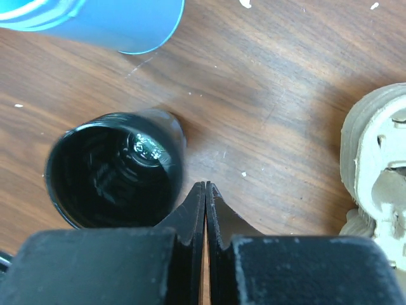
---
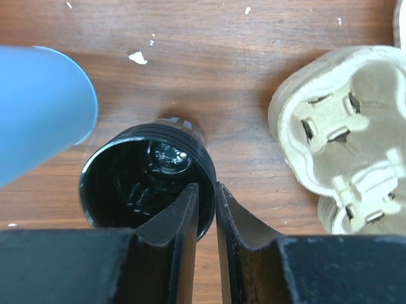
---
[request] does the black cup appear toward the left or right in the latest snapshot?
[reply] left
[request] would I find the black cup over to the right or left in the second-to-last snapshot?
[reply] left
